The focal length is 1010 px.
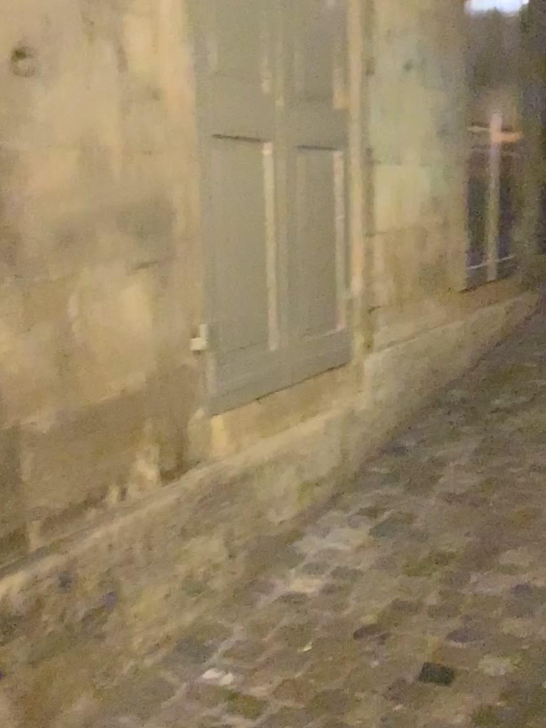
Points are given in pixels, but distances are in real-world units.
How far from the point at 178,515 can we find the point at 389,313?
1.82 metres

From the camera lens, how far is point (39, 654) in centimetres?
218

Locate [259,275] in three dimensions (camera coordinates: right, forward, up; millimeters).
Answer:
(-42, 3136, 273)

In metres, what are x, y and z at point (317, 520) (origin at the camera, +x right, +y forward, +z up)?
(0.15, 3.49, -0.54)

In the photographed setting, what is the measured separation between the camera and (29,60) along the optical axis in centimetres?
210

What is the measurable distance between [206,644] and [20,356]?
1.02m

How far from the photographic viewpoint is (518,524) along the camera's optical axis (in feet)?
11.1

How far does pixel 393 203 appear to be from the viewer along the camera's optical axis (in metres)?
4.26

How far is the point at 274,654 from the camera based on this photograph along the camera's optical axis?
2643 millimetres

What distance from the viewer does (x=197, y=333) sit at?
9.14 ft

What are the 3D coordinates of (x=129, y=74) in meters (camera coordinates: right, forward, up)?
(-0.34, 2.44, 0.69)

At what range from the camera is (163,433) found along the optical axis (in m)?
2.65

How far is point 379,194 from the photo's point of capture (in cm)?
409

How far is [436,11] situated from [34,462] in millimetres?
3318

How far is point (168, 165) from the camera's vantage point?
262cm

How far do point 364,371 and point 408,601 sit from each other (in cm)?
126
